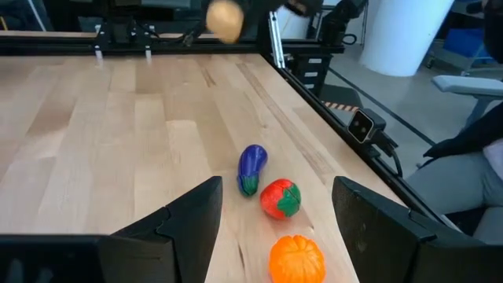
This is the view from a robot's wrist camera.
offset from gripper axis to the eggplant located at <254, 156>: Left: 1.0 cm, down: 7.1 cm
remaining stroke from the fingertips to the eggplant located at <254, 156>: 20.7 cm
